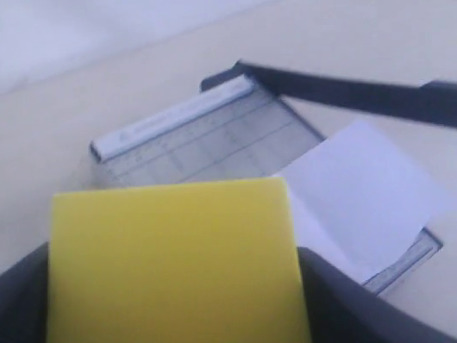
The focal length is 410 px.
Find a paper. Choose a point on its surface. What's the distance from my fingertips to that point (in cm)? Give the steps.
Where the fingertips would meet: pixel (176, 275), depth ≈ 12.1 cm
Paper: pixel (362, 199), depth ≈ 32.5 cm
Forward = object depth - fingertip depth = 32.5 - 12.1 = 20.4 cm
Right of the fingertips ≈ 14.4 cm
Down from the fingertips ≈ -1.2 cm
Straight-line distance = √(forward² + right² + down²) = √(20.4² + 14.4² + (-1.2)²) = 25.0 cm
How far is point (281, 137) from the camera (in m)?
0.368
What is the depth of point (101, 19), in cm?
43.8
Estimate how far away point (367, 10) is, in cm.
56.7
